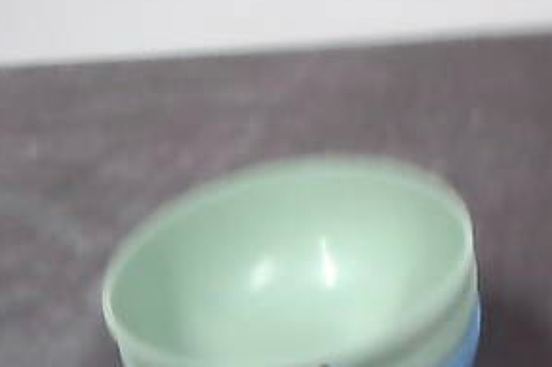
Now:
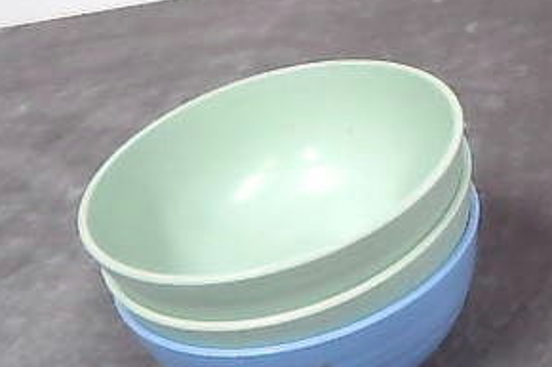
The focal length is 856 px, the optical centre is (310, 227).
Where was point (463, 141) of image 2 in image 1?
[471, 260]
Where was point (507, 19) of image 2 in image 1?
[510, 115]
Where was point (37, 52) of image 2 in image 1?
[51, 96]
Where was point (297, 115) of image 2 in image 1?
[314, 202]
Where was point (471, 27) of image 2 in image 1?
[475, 120]
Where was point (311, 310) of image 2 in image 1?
out of view
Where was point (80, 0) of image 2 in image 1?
[97, 49]
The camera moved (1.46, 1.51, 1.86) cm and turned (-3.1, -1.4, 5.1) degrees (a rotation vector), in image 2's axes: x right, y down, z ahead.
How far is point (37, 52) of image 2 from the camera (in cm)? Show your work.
Match in image 1: (51, 96)
Lens distortion: small
Without the rotation = (51, 96) rotated by (3.1, 1.4, -5.1) degrees = (59, 72)
Shift in x = 59 − 37 = 22 px
Pixels from centre = 59 − 310 = -251 px
Depth = (focal length × move right − pixels from centre × move ahead) ÷ shift = (856 × 1.46 − (-251) × 1.86) ÷ 22 = (1249.76 − (-466.86)) ÷ 22 = 1716.62 ÷ 22 = 78.0 cm
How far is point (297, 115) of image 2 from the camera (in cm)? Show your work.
Match in image 1: (314, 202)
Lens distortion: small
Without the rotation = (314, 202) rotated by (3.1, 1.4, -5.1) degrees = (331, 154)
Shift in y = 154 − 115 = 39 px
Pixels from centre = 154 − 227 = -73 px
Depth = (focal length × move down − pixels from centre × move ahead) ÷ shift = (856 × 1.51 − (-73) × 1.86) ÷ 39 = (1292.56 − (-135.78)) ÷ 39 = 1428.34 ÷ 39 = 36.6 cm
